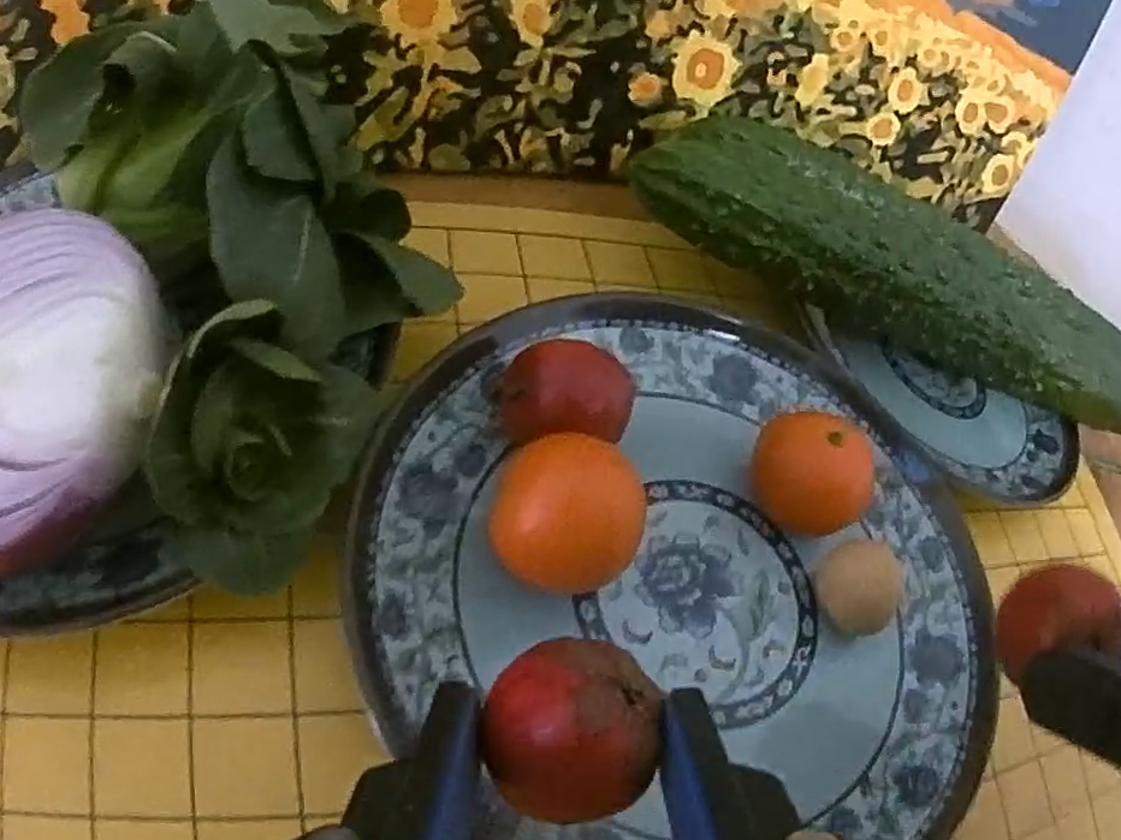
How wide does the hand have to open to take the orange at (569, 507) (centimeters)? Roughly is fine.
3 cm

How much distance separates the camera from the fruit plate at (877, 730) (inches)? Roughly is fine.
7 in

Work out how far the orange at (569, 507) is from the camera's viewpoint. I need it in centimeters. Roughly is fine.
15 cm

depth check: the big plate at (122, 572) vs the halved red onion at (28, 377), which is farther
the big plate

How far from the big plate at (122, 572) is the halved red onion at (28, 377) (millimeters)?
47 mm

